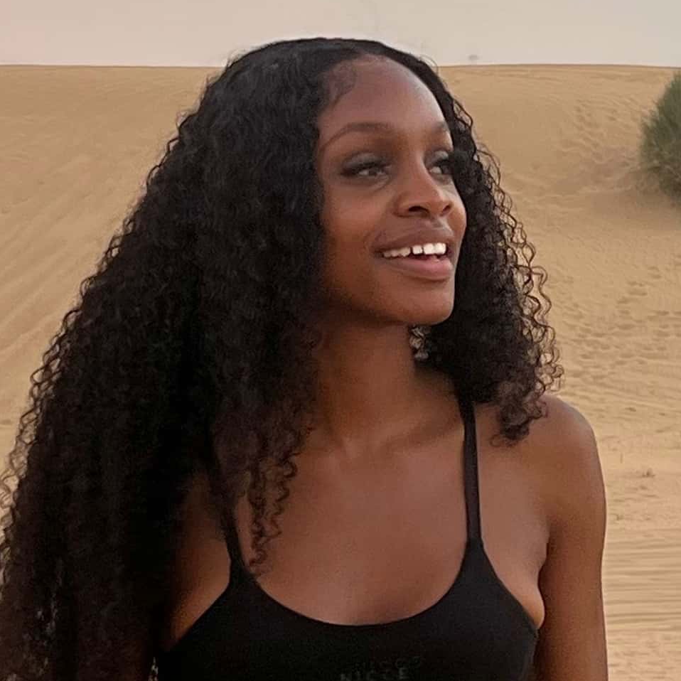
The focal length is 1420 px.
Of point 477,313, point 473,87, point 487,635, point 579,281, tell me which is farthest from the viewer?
point 473,87

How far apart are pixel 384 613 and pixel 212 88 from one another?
33.8 inches

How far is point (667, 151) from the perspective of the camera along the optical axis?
66.6ft

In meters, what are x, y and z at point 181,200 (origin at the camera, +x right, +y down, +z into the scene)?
(-0.25, -0.22, 2.23)

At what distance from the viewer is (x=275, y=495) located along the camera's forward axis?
2.14m

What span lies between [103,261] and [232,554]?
62 centimetres

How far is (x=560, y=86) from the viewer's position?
27734 mm

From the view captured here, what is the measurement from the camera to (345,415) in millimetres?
2219

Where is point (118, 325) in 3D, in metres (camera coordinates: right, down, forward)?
(-0.35, -0.02, 2.25)

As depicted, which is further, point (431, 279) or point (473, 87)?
point (473, 87)

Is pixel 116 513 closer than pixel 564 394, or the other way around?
pixel 116 513

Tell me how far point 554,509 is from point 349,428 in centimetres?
34

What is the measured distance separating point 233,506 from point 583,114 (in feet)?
77.0

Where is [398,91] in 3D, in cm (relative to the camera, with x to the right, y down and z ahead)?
(9, -37, 212)

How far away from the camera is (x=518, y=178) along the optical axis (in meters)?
22.0

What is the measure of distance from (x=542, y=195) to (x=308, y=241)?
19.5m

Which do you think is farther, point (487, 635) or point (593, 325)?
point (593, 325)

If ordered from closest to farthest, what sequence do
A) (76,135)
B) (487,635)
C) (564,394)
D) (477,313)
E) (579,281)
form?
(487,635) → (477,313) → (564,394) → (579,281) → (76,135)

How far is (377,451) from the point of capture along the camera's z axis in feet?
7.24

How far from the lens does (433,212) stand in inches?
82.3

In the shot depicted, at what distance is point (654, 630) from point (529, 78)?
2387 centimetres

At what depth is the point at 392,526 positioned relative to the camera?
212 centimetres

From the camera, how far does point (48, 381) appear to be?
92.4 inches
